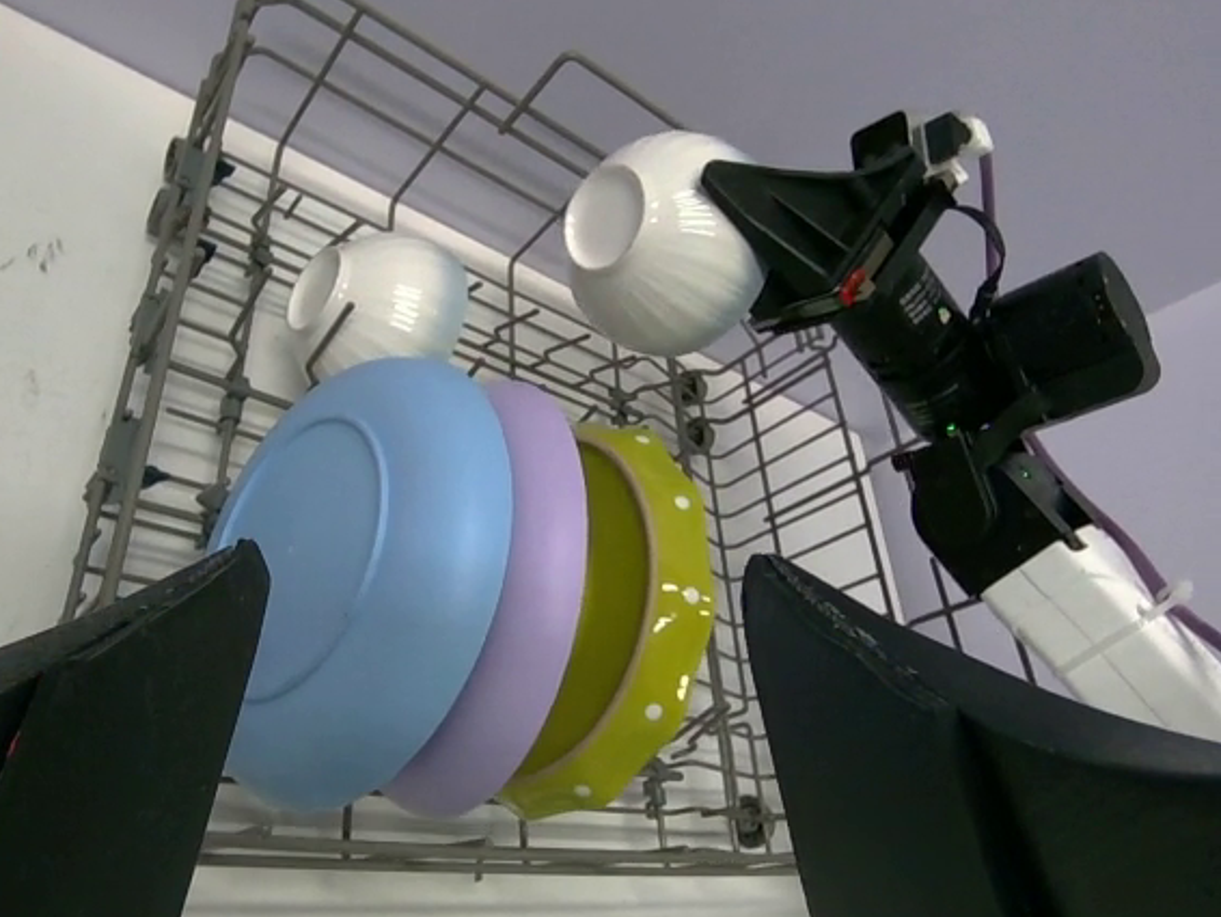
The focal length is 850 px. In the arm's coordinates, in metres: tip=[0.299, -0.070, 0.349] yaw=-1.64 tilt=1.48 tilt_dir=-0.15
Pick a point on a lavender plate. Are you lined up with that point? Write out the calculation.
Lavender plate: pixel (490, 728)
Going straight down, the gripper lands at: (61, 826)
Offset right in the picture ≈ 0.096 m
Offset up in the picture ≈ 0.020 m
Picture right, in the arm's axes = (cos(yaw), sin(yaw)) = (cos(-1.64), sin(-1.64)) = (-0.069, -0.998)
Picture up, in the arm's axes = (-sin(yaw), cos(yaw)) = (0.998, -0.069)
Move = offset right × picture right + offset up × picture up = 0.096 × (-0.069, -0.998) + 0.020 × (0.998, -0.069) = (0.013, -0.097) m
New position = tip + move = (0.299, -0.070) + (0.013, -0.097) = (0.312, -0.167) m
Distance to move = √(0.013² + (-0.097)²) = 0.098 m
Lined up (within 0.02 m)? 0.098 ≥ 0.02, so no
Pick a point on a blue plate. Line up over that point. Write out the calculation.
Blue plate: pixel (372, 497)
Going straight down, the gripper lands at: (61, 826)
Offset right in the picture ≈ 0.041 m
Offset up in the picture ≈ 0.099 m
Picture right, in the arm's axes = (cos(yaw), sin(yaw)) = (cos(-1.64), sin(-1.64)) = (-0.069, -0.998)
Picture up, in the arm's axes = (-sin(yaw), cos(yaw)) = (0.998, -0.069)
Move = offset right × picture right + offset up × picture up = 0.041 × (-0.069, -0.998) + 0.099 × (0.998, -0.069) = (0.096, -0.048) m
New position = tip + move = (0.299, -0.070) + (0.096, -0.048) = (0.395, -0.118) m
Distance to move = √(0.096² + (-0.048)²) = 0.107 m
Lined up to begin with (within 0.02 m)? 0.107 ≥ 0.02, so no
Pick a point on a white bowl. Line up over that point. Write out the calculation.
White bowl: pixel (663, 270)
Going straight down, the gripper lands at: (61, 826)
Offset right in the picture ≈ 0.145 m
Offset up in the picture ≈ 0.234 m
Picture right, in the arm's axes = (cos(yaw), sin(yaw)) = (cos(-1.64), sin(-1.64)) = (-0.069, -0.998)
Picture up, in the arm's axes = (-sin(yaw), cos(yaw)) = (0.998, -0.069)
Move = offset right × picture right + offset up × picture up = 0.145 × (-0.069, -0.998) + 0.234 × (0.998, -0.069) = (0.224, -0.161) m
New position = tip + move = (0.299, -0.070) + (0.224, -0.161) = (0.523, -0.231) m
Distance to move = √(0.224² + (-0.161)²) = 0.276 m
Lined up to begin with (within 0.02 m)? 0.276 ≥ 0.02, so no
